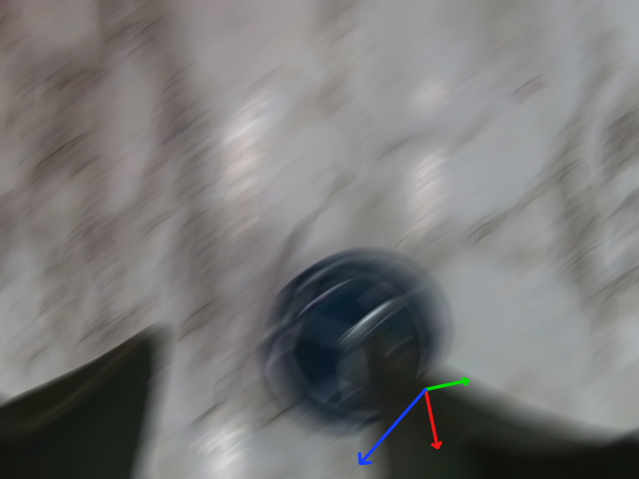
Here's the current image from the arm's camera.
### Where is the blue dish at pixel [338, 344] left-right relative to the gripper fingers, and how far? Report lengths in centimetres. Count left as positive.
-3.3

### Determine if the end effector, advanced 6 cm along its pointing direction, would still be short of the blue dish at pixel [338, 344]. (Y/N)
N

